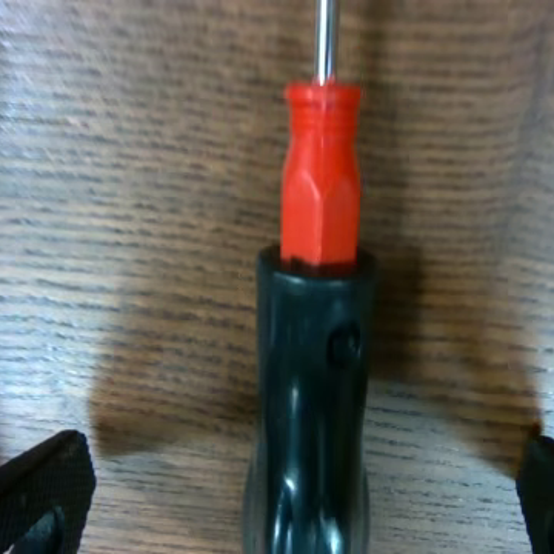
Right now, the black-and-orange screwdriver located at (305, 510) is 0.016 meters from the gripper tips.
